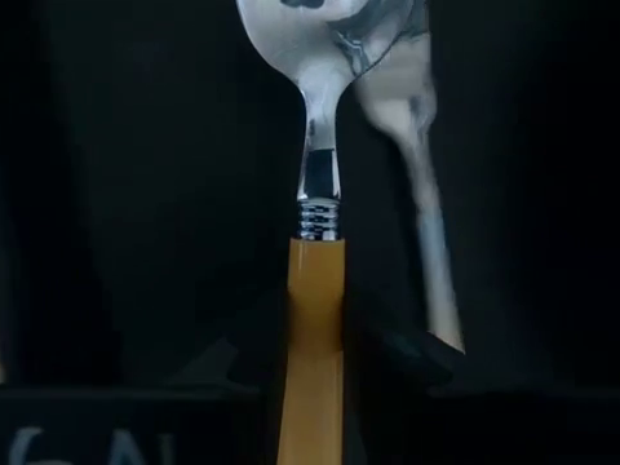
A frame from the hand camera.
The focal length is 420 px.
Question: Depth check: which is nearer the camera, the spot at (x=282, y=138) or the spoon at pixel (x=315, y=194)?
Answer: The spoon at pixel (x=315, y=194) is in front.

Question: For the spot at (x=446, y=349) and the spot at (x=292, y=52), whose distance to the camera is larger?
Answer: The spot at (x=292, y=52), by depth.

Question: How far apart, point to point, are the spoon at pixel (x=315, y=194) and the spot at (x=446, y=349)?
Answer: My estimate is 4.7 centimetres.

